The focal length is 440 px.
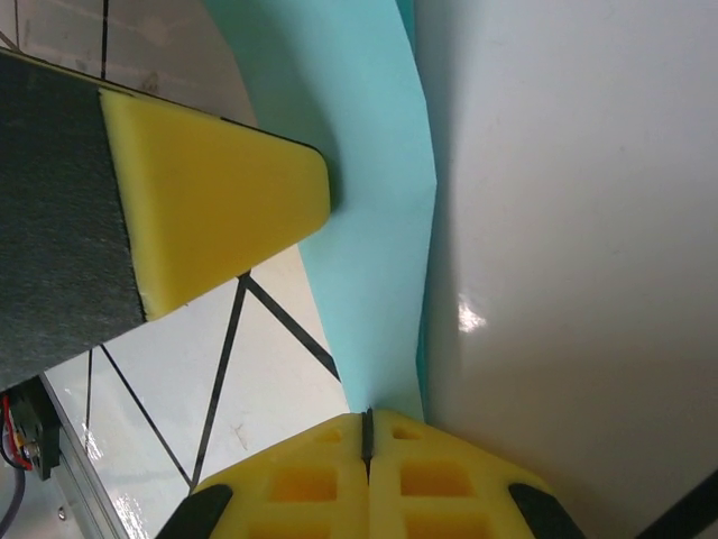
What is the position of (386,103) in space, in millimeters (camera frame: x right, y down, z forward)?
(5, -31, 79)

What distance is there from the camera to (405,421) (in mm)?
84

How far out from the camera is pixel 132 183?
0.06 m

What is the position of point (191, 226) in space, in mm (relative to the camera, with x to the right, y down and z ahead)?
(-26, -7, 68)

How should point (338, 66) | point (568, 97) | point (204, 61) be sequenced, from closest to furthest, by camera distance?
point (568, 97), point (338, 66), point (204, 61)

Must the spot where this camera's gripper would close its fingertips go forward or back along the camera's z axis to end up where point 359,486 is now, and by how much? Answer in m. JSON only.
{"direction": "back", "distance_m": 0.030}

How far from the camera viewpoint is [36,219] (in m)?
0.06

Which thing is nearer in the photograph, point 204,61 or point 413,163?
point 413,163

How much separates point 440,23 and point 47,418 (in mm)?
345

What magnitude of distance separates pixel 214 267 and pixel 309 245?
32 millimetres

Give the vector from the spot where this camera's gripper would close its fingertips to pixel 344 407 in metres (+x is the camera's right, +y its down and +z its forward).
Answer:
(-0.005, -0.003, 0.012)

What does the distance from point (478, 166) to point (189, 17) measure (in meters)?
0.10

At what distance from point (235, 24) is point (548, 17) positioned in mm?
73

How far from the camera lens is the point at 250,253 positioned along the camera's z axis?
0.248 ft

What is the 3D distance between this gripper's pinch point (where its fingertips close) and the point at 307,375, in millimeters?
25

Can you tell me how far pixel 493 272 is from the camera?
7.4cm

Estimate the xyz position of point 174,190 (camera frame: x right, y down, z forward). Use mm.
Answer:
(-28, -13, 66)

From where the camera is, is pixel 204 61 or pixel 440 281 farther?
pixel 204 61

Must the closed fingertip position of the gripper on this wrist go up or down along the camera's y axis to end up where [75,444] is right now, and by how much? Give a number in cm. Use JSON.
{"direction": "down", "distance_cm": 7.4}

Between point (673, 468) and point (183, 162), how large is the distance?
0.273 feet

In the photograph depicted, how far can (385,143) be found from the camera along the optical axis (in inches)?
3.21

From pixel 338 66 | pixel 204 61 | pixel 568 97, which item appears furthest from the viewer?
pixel 204 61

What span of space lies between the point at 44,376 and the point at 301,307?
288mm

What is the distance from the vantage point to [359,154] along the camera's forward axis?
0.281ft

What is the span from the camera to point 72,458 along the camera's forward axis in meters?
0.29

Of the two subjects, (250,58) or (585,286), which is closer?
(585,286)

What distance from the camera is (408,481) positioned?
7.1 cm
